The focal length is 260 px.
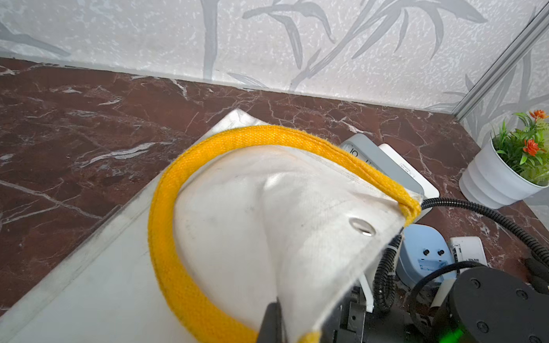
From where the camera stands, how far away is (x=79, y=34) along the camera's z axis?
1.610ft

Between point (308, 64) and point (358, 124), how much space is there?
179mm

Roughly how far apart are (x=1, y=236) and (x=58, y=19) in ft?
1.149

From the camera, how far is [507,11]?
0.612 m

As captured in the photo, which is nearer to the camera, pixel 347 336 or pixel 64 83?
pixel 347 336

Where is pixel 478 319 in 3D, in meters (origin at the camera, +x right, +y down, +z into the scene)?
(0.126, 0.085, 0.153)

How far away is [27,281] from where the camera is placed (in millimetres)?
292

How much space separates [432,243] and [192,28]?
0.563 metres

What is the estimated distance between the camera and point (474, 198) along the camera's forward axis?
544 millimetres

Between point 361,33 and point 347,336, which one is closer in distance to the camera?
point 347,336

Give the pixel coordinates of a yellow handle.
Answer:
(181,260)

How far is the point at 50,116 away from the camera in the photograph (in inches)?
16.46

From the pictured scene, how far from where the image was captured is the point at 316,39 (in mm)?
578

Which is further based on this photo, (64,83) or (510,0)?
(510,0)

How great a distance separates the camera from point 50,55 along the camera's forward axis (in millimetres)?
503

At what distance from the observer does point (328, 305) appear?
0.089 m

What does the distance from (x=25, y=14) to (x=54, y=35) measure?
0.041 metres

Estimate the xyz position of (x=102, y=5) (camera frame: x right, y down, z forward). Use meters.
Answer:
(-0.287, -0.264, 0.465)
